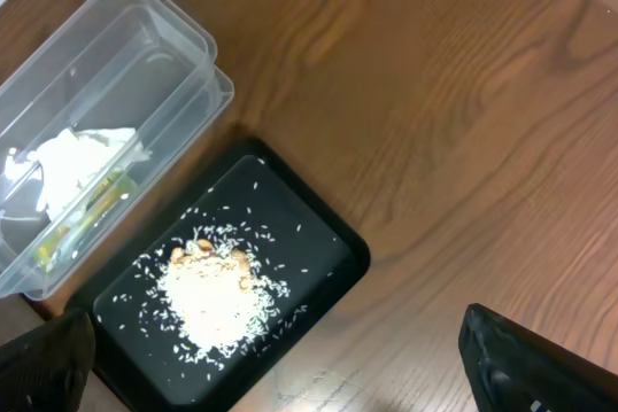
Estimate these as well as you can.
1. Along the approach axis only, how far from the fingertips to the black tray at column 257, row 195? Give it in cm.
roughly 30.8 centimeters
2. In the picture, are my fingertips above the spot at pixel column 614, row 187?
no
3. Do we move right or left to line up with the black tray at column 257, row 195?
left
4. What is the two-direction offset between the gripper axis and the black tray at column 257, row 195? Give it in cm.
1.4 centimeters to the left, 9.0 centimeters down
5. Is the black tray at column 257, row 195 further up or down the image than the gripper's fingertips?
up
